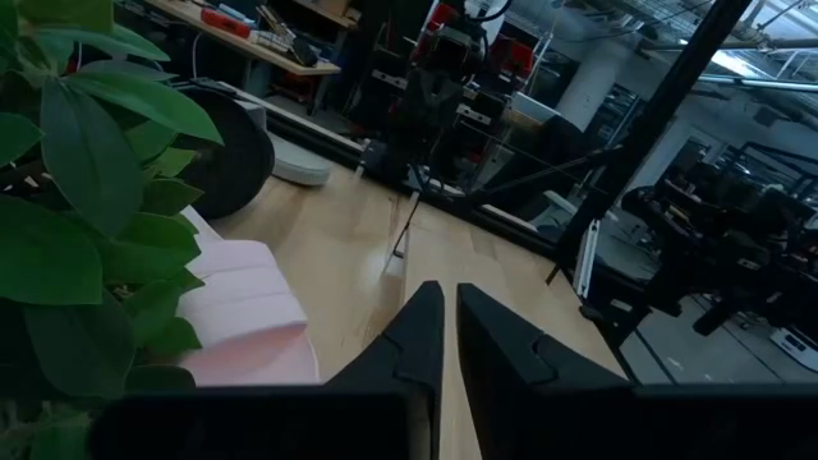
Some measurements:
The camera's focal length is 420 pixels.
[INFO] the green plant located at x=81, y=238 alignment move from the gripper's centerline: 110 mm left, 12 mm up
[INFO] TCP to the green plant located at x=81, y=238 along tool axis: 19 mm
